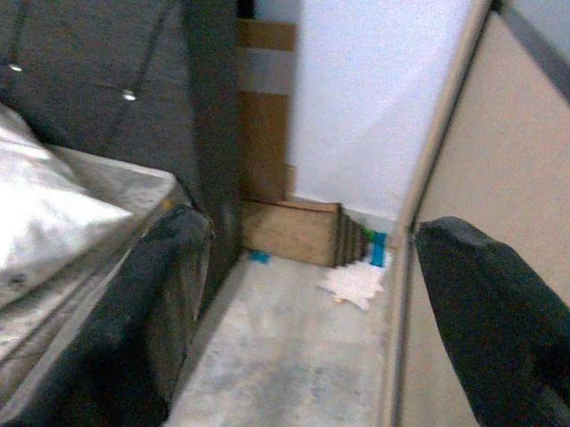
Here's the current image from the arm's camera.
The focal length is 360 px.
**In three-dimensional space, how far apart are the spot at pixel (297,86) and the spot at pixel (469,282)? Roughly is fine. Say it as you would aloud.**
one thousand three millimetres

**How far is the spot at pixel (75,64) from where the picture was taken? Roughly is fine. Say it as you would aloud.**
six hundred sixty-three millimetres

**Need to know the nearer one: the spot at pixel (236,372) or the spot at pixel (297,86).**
the spot at pixel (236,372)

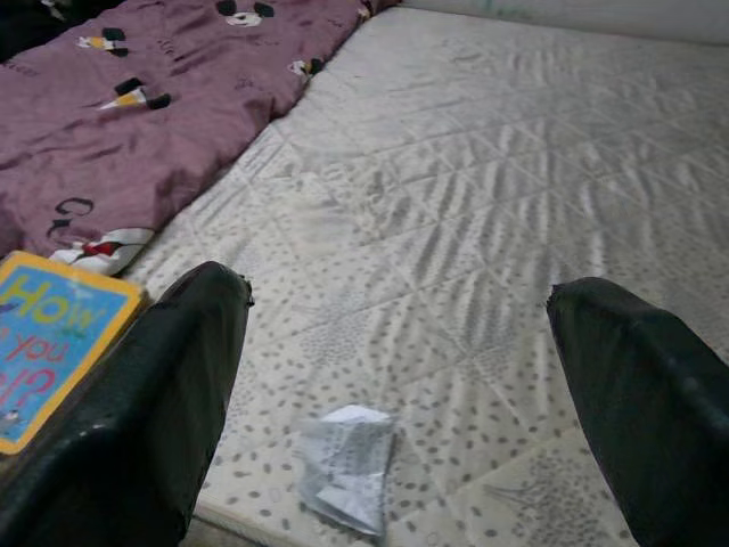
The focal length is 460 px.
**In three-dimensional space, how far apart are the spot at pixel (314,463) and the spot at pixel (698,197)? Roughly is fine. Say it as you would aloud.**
six hundred sixty-four millimetres

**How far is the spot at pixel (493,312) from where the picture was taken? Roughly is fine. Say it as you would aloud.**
five hundred five millimetres

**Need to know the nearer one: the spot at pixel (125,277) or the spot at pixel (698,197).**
the spot at pixel (125,277)

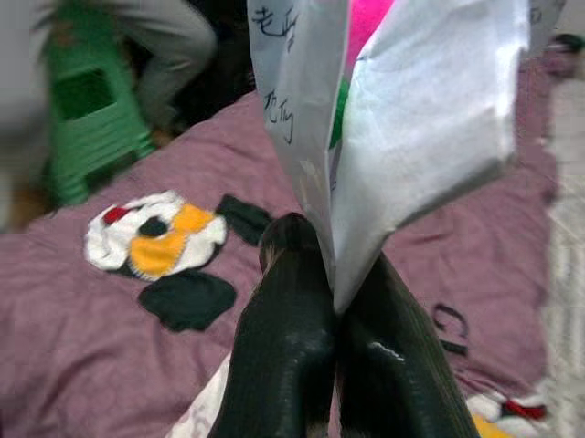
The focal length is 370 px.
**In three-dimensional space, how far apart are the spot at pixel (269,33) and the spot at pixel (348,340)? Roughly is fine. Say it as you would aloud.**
sixty-four millimetres

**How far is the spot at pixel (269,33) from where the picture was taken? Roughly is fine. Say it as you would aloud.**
seventy-nine millimetres

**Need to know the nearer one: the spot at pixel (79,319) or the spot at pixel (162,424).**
the spot at pixel (162,424)

